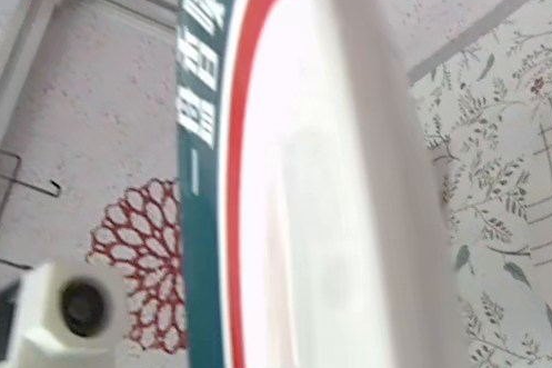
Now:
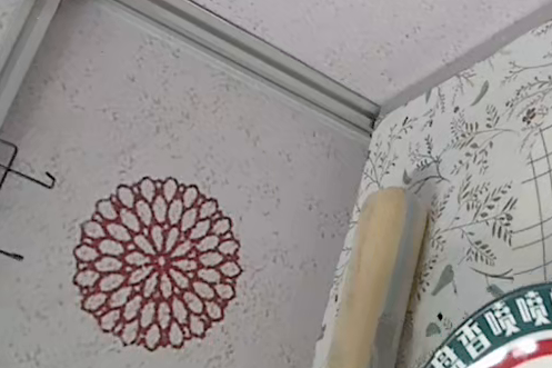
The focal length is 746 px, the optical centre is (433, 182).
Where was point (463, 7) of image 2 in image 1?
out of view
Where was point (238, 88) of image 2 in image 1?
hidden
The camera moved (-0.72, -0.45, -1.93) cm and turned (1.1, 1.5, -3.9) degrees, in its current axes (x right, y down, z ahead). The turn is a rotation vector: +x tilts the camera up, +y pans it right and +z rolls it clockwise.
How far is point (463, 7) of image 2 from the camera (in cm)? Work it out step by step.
Match in image 1: out of view, so can't triangulate
Depth ≈ 72.2 cm
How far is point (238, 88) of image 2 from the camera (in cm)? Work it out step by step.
Match in image 1: hidden, so can't triangulate
Depth ≈ 87.3 cm
